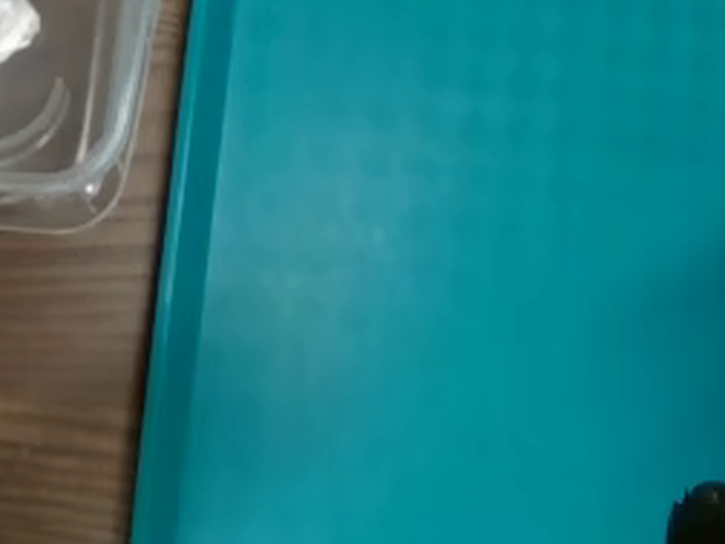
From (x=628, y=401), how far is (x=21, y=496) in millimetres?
219

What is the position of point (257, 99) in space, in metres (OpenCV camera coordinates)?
(-0.038, -0.061, 0.326)

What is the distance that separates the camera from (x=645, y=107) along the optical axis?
368 millimetres

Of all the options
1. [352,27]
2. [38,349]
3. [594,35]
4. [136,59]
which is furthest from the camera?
[594,35]

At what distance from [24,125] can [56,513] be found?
13.0 centimetres

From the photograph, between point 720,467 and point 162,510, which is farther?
point 720,467

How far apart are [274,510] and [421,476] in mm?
53

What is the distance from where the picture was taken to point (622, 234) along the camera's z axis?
1.196 ft

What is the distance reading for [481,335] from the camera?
34.8cm

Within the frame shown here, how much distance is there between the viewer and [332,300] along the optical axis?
0.33 metres

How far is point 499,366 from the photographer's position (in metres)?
0.35

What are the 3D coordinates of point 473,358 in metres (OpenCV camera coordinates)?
(0.038, 0.030, 0.347)

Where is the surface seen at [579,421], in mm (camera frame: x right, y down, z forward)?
(76, 53, 358)

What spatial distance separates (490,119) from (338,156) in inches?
2.35

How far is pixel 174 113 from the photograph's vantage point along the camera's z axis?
317 millimetres

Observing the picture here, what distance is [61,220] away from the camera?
30.5 cm

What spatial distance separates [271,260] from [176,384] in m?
0.05

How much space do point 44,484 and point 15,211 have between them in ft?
0.30

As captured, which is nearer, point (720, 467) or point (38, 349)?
point (38, 349)

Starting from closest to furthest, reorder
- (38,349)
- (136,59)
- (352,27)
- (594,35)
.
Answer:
(136,59) < (38,349) < (352,27) < (594,35)

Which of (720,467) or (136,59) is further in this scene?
(720,467)

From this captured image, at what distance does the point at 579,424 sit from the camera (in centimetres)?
35.8

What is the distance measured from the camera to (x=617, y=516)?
36.2cm
